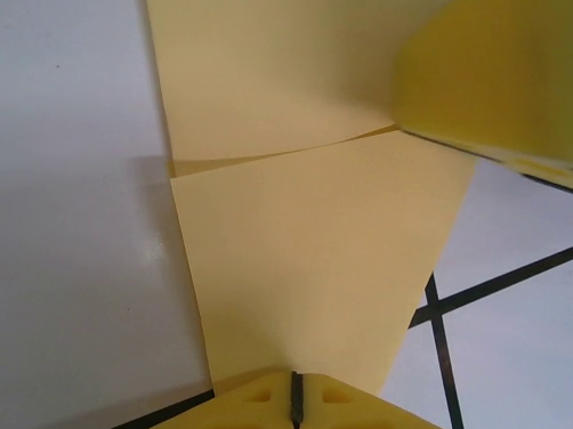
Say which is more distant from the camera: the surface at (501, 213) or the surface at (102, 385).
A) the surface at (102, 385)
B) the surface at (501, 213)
B) the surface at (501, 213)
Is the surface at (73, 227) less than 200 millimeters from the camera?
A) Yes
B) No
A) Yes
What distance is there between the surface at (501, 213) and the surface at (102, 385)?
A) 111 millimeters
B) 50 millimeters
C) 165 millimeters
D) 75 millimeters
A) 111 millimeters
